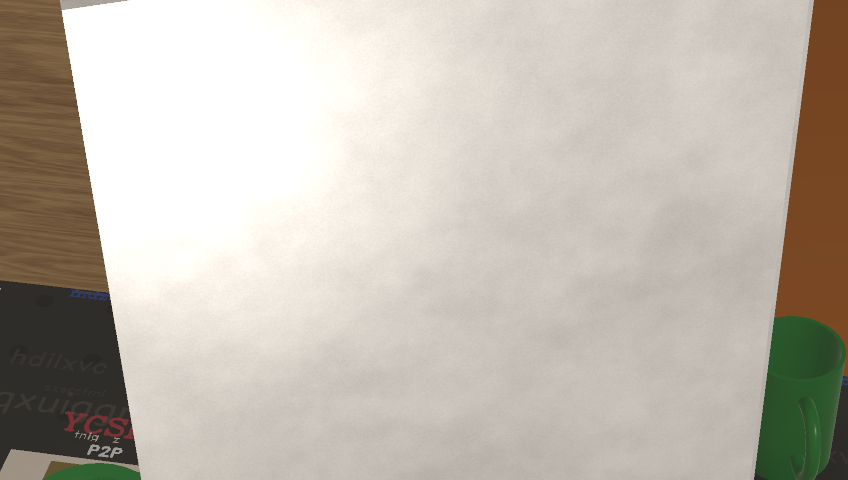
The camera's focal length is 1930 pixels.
Query: Tell me which of the surface at (650,50) and the mug at (800,402) sits nearer to the lens.
Result: surface at (650,50)
Query: From the camera, how far is the surface at (102,170) in metres? Digits only.
Result: 0.74
Query: how far away is the surface at (795,444) from the camera in this shot
I need it in metres. Digits only.
Result: 1.32
Query: Estimate the distance between the camera and the surface at (9,315). I need it in metres. Digits only.
Result: 1.50
Query: Please tell me the depth of the surface at (373,406) as seen from the camera. I need it in metres. Digits only.
Result: 0.86
Query: Estimate the camera's range to the surface at (31,300). I need it in metres. Digits only.
Result: 1.51
